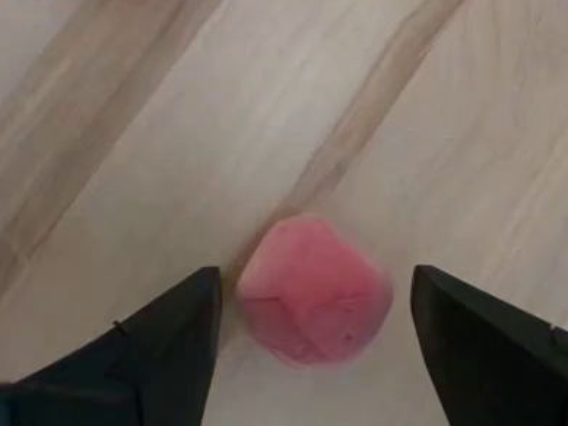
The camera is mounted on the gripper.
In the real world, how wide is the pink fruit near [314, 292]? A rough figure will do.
4 cm
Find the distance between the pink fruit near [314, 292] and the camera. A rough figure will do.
11 cm
